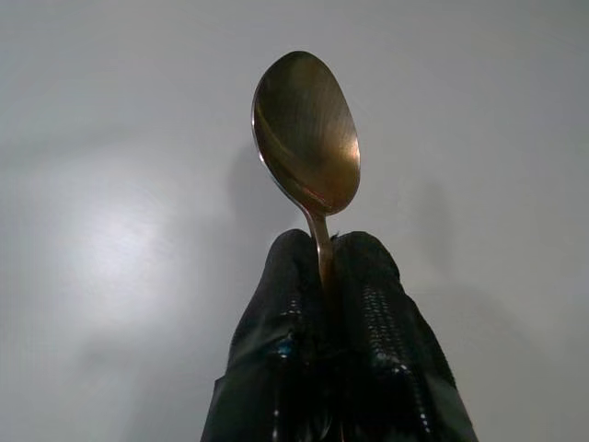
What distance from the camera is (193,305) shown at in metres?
0.16

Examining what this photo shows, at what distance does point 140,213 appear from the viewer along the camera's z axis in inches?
6.89

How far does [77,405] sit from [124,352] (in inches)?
0.91

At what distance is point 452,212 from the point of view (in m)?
0.21

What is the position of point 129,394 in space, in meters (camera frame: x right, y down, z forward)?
(-0.063, 0.068, 0.142)

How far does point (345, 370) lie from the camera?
6.4cm

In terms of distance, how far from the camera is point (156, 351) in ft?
0.49

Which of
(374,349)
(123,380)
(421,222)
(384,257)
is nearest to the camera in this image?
(374,349)

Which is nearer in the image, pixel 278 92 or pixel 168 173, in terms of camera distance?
pixel 278 92

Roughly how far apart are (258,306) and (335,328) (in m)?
0.01

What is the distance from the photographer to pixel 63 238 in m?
0.16

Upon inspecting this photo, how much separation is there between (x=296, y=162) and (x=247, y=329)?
55 mm

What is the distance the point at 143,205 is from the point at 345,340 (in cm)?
14.0

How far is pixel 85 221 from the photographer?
16.9cm

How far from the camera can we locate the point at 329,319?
71 mm

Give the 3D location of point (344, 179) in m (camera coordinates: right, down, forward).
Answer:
(0.015, -0.012, 0.116)

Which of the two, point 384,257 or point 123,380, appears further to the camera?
point 123,380

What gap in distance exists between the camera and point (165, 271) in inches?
6.52

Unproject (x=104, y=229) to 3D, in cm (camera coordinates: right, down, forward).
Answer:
(-8.6, 0.6, 16.9)

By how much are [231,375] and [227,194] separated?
0.13m

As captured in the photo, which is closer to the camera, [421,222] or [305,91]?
[305,91]

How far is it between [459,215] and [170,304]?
16.0 cm

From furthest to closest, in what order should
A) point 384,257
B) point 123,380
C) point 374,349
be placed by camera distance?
point 123,380, point 384,257, point 374,349
